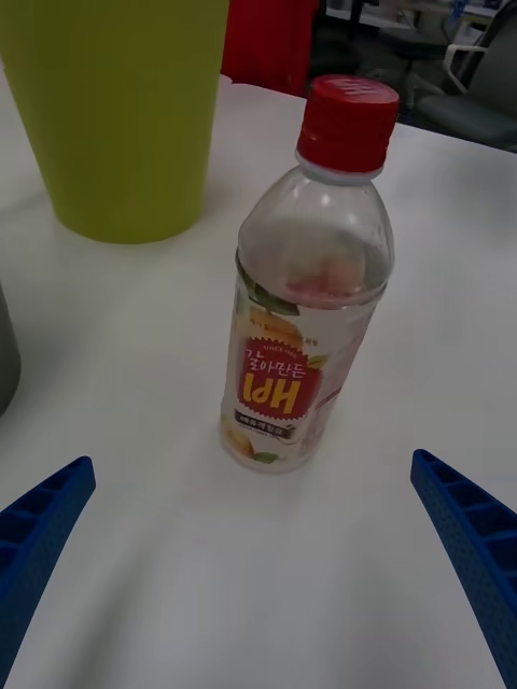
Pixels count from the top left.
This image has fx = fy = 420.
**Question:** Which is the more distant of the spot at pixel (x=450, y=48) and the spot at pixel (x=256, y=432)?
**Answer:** the spot at pixel (x=450, y=48)

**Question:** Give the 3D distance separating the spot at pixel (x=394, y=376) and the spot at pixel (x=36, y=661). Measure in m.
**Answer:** 0.28 m

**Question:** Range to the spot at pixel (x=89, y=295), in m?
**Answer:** 0.36 m

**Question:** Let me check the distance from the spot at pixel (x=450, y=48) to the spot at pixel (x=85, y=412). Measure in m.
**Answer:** 2.81 m

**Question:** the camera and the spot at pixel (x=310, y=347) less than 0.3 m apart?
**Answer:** yes

